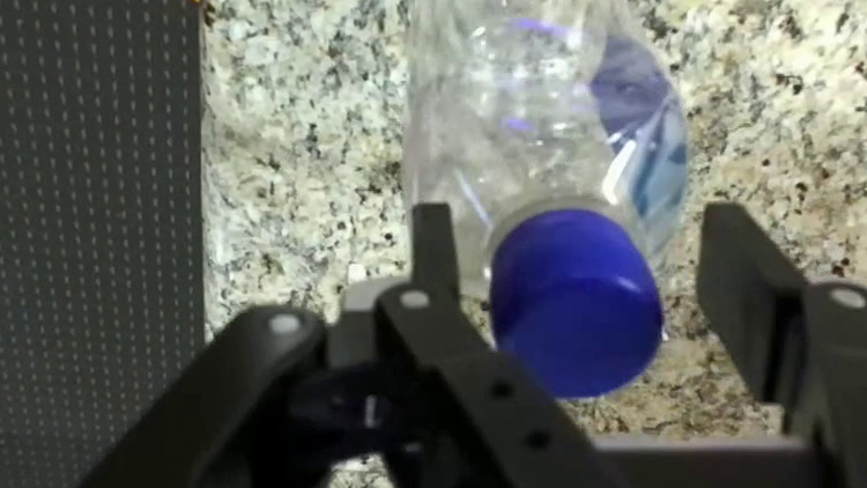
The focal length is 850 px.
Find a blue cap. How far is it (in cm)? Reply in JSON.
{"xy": [575, 301], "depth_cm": 14.0}
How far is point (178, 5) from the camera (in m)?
1.184
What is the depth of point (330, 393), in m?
0.115
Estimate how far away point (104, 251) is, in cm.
138.0
